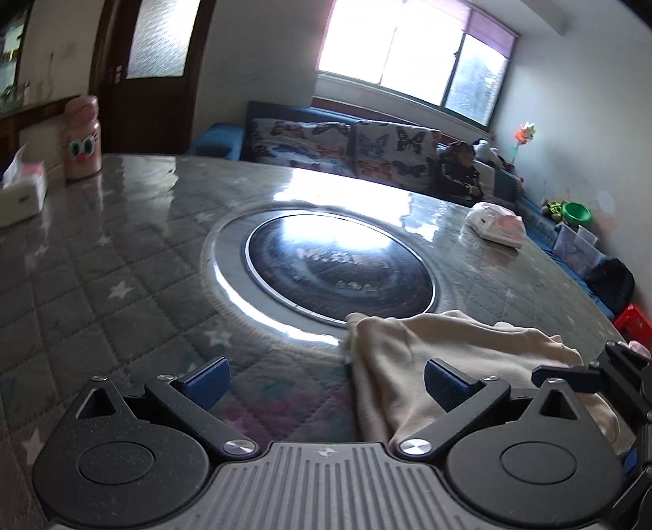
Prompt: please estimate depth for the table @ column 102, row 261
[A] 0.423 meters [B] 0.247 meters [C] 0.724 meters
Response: [B]

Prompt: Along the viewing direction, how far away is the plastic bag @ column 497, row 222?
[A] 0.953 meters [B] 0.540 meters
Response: [B]

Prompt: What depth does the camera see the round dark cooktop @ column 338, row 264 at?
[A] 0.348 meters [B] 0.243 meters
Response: [A]

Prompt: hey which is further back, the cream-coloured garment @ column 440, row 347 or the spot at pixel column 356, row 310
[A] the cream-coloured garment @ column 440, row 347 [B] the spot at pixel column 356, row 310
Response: [B]

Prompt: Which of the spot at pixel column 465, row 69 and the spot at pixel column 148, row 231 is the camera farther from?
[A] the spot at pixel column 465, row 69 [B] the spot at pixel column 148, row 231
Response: [A]

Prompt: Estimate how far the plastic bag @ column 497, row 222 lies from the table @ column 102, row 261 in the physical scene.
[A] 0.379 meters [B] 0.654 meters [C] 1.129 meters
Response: [B]

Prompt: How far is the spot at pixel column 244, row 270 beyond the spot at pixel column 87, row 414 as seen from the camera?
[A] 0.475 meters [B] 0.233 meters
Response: [B]

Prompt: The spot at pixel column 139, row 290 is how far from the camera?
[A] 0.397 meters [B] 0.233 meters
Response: [B]

